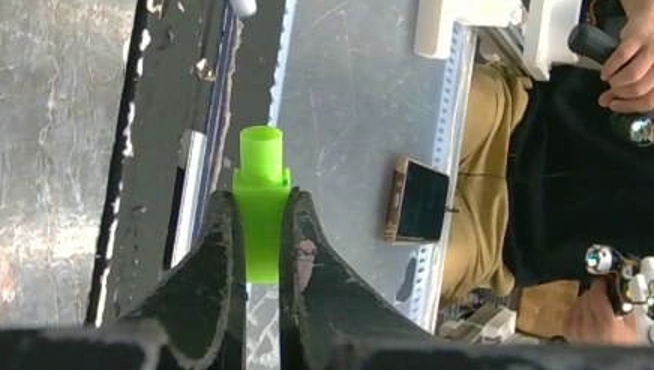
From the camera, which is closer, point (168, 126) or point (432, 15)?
point (168, 126)

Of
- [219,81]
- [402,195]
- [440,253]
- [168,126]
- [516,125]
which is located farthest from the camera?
[516,125]

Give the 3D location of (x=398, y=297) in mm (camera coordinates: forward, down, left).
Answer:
(666, 110, -69)

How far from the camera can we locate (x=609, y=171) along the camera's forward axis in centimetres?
102.2

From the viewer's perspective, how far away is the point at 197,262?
9.8 centimetres

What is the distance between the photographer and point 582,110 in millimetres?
1055

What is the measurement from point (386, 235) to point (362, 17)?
202 mm

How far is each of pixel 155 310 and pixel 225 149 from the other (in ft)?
0.892

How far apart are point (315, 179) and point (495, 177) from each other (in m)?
0.675

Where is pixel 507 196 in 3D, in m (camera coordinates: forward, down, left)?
(1.089, 0.017, -0.291)

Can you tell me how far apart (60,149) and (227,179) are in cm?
11.4

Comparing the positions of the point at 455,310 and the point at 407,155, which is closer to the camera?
the point at 407,155

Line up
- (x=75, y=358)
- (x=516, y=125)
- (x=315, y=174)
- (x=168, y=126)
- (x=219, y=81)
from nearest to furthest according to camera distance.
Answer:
1. (x=75, y=358)
2. (x=168, y=126)
3. (x=219, y=81)
4. (x=315, y=174)
5. (x=516, y=125)

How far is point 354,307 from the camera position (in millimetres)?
82

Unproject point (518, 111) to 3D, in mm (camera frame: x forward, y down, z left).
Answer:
(1079, -122, -310)

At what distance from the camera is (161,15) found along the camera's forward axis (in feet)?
0.939

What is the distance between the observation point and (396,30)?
1.815ft

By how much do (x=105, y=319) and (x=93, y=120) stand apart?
0.300ft

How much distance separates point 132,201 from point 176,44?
77mm

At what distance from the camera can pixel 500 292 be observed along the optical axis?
45.64 inches

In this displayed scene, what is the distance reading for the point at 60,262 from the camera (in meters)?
0.258

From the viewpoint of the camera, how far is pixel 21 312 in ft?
0.804

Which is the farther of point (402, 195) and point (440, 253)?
point (440, 253)
